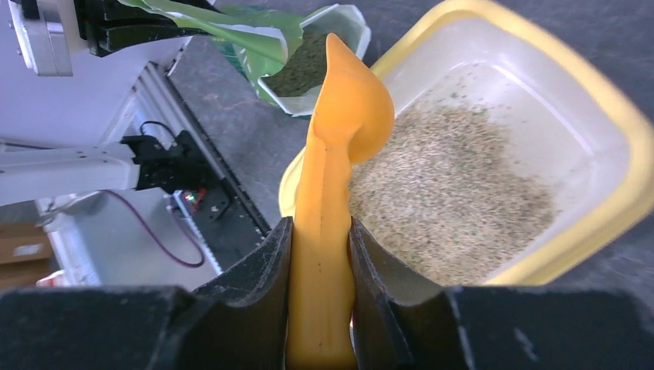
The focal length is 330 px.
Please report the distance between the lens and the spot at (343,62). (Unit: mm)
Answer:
It's 183mm away.
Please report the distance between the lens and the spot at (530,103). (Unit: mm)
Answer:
It's 390mm away.
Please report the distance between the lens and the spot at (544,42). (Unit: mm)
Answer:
It's 268mm away.
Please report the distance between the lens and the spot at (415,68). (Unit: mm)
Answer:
It's 426mm away.
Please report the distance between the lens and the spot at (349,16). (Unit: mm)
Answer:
It's 290mm away.
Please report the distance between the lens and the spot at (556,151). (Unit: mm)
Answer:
It's 377mm away.
